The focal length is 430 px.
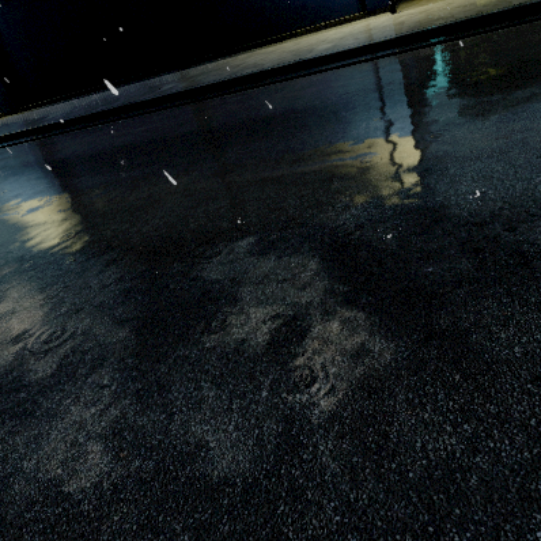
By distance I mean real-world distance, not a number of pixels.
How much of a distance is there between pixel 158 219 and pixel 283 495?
3181 millimetres

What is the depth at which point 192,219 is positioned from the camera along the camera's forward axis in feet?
13.4

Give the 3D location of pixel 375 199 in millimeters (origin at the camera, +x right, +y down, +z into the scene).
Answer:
(828, -568, 3296)

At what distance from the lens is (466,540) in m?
1.38

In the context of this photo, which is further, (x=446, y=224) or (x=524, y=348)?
(x=446, y=224)

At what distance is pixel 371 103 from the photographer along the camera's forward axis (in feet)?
18.2

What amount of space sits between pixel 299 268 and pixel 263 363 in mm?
786

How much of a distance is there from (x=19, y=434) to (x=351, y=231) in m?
2.19

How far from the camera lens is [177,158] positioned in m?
6.13

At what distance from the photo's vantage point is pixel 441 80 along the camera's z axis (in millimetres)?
5514

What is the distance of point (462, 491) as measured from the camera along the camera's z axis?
4.86 ft

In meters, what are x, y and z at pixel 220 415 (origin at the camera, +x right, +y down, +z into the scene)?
(-0.21, 0.63, 2.09)

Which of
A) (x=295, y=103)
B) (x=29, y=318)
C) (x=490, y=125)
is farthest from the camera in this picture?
(x=295, y=103)

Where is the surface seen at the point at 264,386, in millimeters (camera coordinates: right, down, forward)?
(-19, 523, 2136)

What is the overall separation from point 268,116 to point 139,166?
2.11 m

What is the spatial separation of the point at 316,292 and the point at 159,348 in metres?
0.95

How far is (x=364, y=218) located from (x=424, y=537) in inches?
81.9

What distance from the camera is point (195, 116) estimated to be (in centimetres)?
853

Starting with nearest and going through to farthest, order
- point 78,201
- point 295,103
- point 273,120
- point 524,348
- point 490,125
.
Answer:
point 524,348
point 490,125
point 78,201
point 273,120
point 295,103

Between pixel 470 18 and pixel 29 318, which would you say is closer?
pixel 29 318

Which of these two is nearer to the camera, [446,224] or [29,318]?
[446,224]

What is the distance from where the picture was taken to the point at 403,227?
2846 mm

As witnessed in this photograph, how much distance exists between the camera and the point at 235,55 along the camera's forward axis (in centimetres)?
1745
